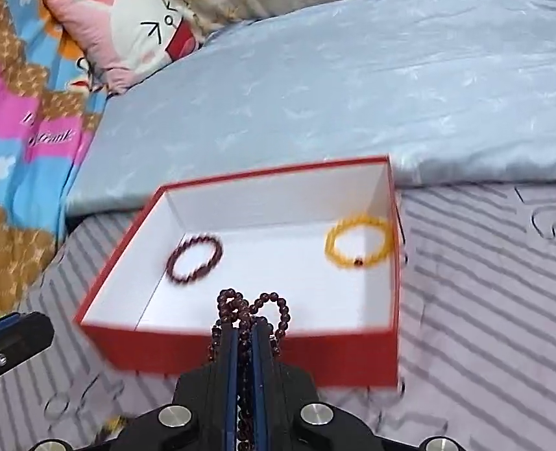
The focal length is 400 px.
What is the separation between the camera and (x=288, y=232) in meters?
0.39

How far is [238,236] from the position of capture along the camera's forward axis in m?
0.41

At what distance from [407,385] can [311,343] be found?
0.262ft

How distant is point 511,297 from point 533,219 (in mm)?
98

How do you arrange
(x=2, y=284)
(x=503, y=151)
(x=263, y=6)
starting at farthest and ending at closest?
1. (x=263, y=6)
2. (x=2, y=284)
3. (x=503, y=151)

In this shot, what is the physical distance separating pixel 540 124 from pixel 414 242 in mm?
227

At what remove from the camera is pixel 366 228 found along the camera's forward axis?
0.37 m

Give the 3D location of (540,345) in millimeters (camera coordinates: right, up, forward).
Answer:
(183, -80, 226)

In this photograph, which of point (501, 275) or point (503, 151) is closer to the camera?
point (501, 275)

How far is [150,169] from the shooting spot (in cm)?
50.5

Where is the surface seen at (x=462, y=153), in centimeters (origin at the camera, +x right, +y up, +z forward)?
(18.4, 7.1, 36.6)

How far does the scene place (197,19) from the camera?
42.93 inches

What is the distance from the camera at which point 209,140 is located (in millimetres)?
525

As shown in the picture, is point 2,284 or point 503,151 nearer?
point 503,151

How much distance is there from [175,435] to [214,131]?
51.5 centimetres

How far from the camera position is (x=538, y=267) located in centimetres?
27.6

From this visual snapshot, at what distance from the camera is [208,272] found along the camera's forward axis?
375mm
